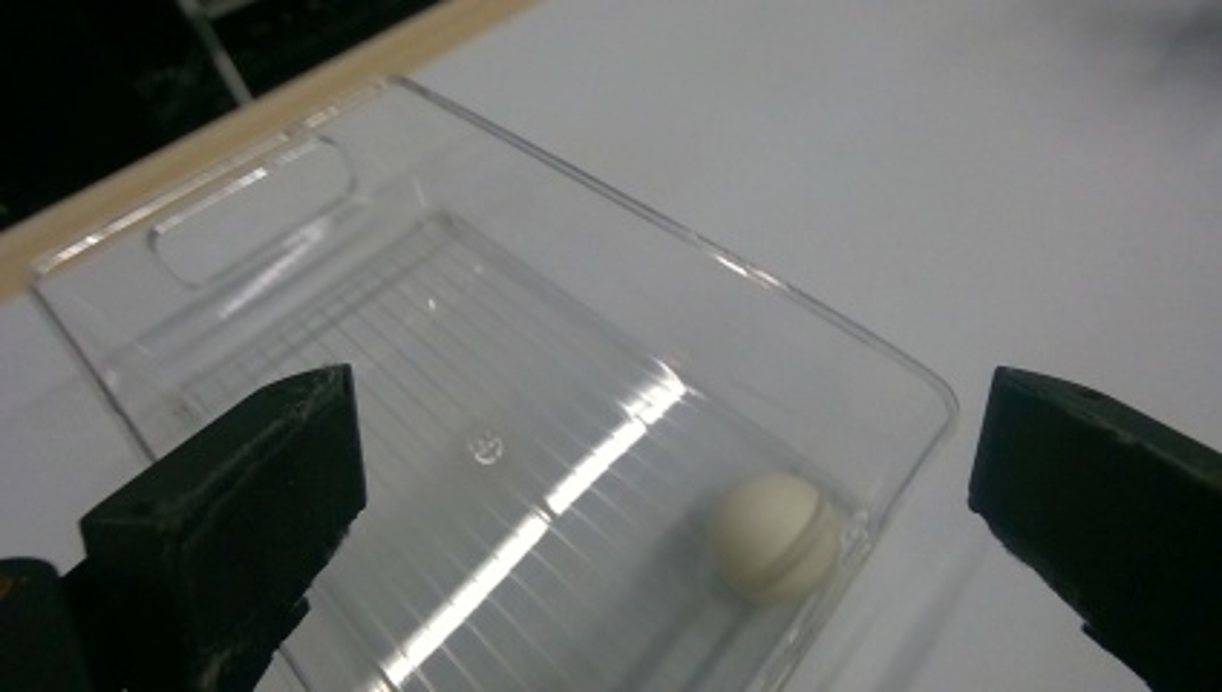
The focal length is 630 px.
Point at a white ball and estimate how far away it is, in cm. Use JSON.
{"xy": [773, 520], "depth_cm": 18.3}
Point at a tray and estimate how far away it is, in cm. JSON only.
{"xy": [600, 370], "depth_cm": 27.0}
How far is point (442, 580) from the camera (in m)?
0.221
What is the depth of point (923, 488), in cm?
23.3
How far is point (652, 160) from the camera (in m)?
0.356
